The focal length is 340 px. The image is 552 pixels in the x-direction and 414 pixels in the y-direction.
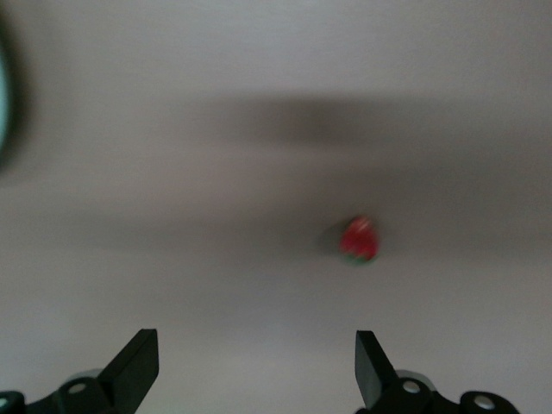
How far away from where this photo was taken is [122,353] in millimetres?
125

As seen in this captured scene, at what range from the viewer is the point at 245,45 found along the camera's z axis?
0.218m

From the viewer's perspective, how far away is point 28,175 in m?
0.265

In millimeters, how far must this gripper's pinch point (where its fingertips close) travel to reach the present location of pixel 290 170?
129

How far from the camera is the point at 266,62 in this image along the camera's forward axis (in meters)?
0.221

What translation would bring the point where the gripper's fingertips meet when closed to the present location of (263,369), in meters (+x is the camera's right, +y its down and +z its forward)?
(-0.005, 0.103, 0.182)

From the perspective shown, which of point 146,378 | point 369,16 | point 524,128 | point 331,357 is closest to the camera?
point 146,378

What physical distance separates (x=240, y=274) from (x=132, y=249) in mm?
96

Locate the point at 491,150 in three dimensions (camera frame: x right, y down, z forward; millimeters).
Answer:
(153, -43, 238)

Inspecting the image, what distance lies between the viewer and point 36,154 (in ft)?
0.842

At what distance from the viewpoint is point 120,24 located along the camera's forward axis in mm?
216

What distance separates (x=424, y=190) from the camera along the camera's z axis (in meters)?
0.254

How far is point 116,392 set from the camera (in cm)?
11.3

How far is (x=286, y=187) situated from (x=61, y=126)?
0.571 ft

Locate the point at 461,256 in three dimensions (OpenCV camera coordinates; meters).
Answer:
(0.153, 0.038, 0.277)

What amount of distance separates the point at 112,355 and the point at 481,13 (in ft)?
1.408

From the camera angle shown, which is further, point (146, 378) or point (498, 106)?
point (498, 106)

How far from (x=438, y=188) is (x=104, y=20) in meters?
0.260

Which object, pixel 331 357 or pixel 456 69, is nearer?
pixel 456 69

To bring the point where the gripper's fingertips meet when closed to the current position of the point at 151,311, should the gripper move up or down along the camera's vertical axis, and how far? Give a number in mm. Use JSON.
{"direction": "down", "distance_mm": 35}

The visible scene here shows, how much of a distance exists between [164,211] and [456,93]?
0.233m

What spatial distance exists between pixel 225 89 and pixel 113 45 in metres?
0.079

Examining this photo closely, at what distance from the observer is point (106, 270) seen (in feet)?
0.988

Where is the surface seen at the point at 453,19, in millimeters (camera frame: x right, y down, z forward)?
(108, -119, 205)

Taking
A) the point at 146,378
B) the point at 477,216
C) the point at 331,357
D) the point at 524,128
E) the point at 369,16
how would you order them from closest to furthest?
1. the point at 146,378
2. the point at 369,16
3. the point at 524,128
4. the point at 477,216
5. the point at 331,357

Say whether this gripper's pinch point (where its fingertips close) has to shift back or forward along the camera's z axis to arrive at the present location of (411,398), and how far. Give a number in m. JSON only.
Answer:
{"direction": "back", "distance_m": 0.066}

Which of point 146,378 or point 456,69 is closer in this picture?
point 146,378
